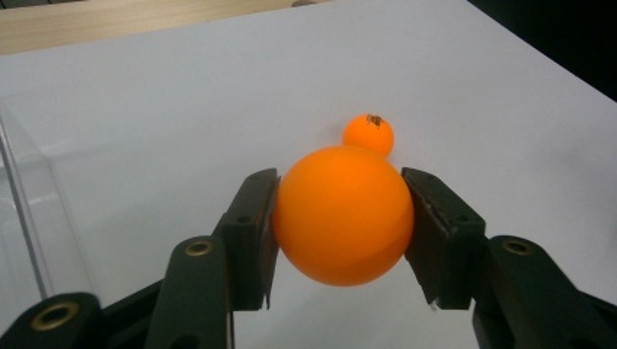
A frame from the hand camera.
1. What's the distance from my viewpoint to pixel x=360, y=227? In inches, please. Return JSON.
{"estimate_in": 2.7}
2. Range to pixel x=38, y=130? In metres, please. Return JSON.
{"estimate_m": 0.216}
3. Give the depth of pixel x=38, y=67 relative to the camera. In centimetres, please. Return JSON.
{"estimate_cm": 24.6}
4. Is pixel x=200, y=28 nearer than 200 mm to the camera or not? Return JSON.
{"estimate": false}
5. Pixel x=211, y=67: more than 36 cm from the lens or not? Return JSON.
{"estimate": false}
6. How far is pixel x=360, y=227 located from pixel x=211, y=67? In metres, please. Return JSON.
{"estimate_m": 0.265}
